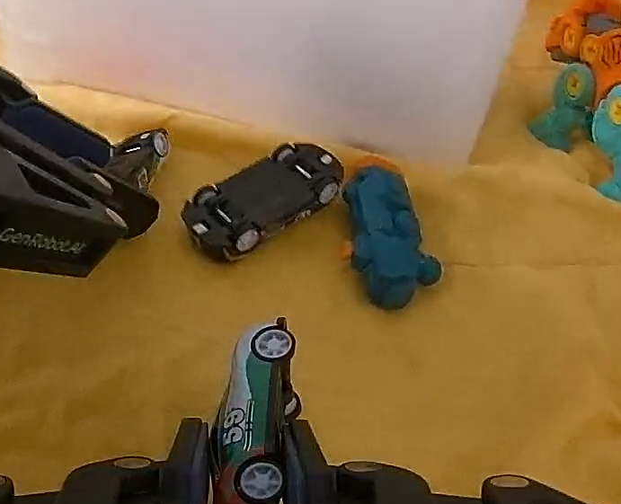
Is it the spot at (357, 136) or the spot at (469, 332) that's closer to the camera? Answer in JSON.
Answer: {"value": "spot at (469, 332)"}
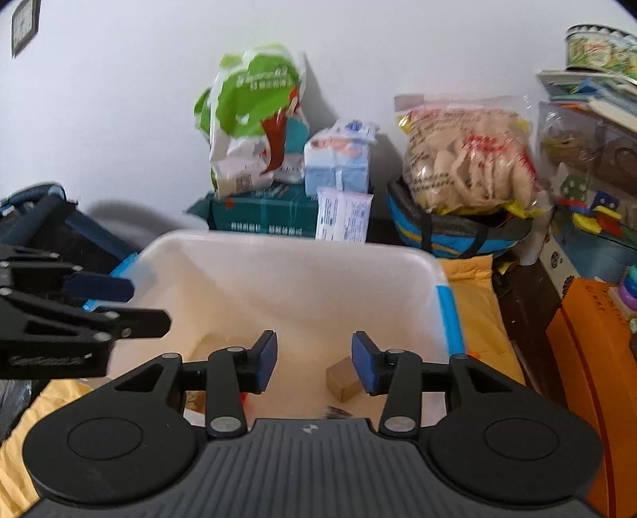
Is it the spot at (471, 41) or the spot at (255, 361) that's closer to the camera? Answer in JSON.
Answer: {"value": "spot at (255, 361)"}
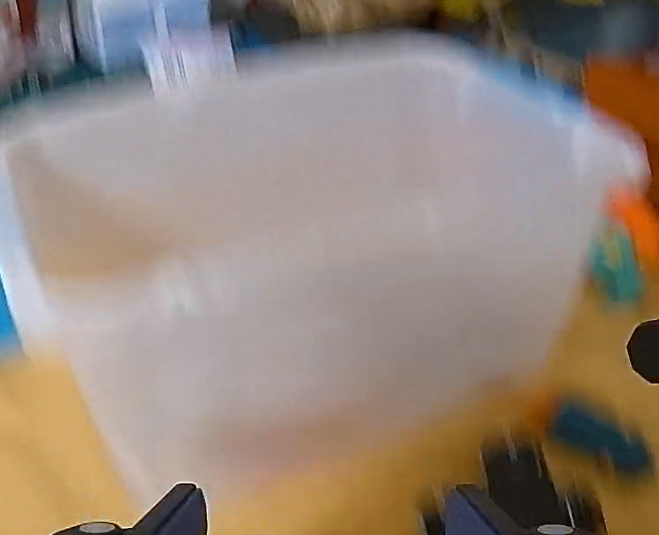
Is it the spot at (399, 157) or the spot at (489, 82) that's closer to the camera? Answer in JSON.
Answer: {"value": "spot at (489, 82)"}
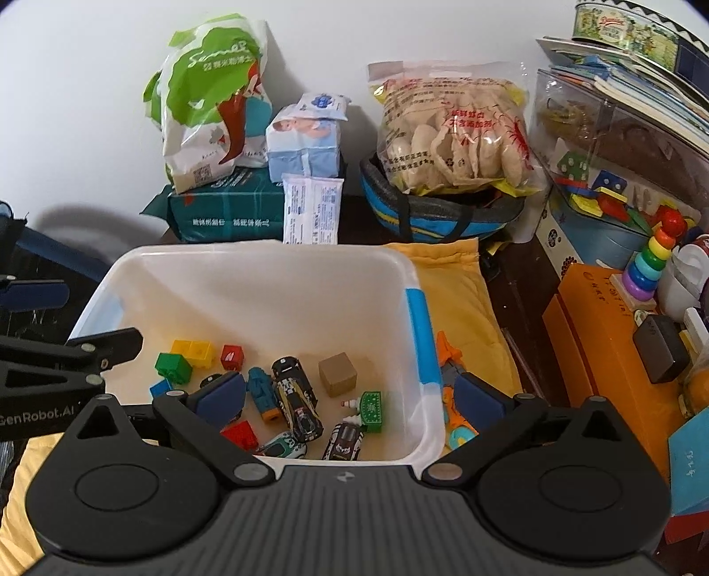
Is it the spot at (457, 507) or the spot at (368, 435) that's closer to the camera? Answer in JSON.
Answer: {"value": "spot at (457, 507)"}
